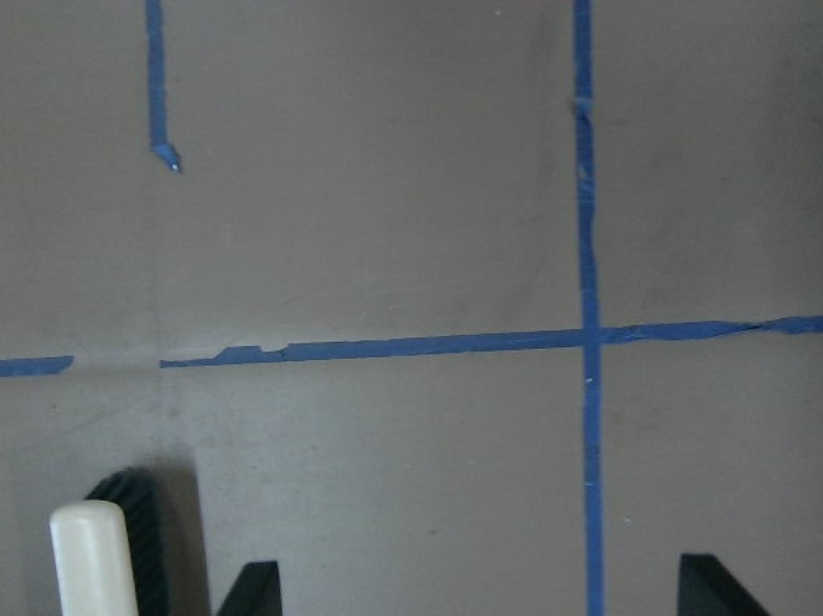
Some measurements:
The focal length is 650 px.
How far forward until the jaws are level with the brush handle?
18.5 cm
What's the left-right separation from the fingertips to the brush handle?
19.1 cm left
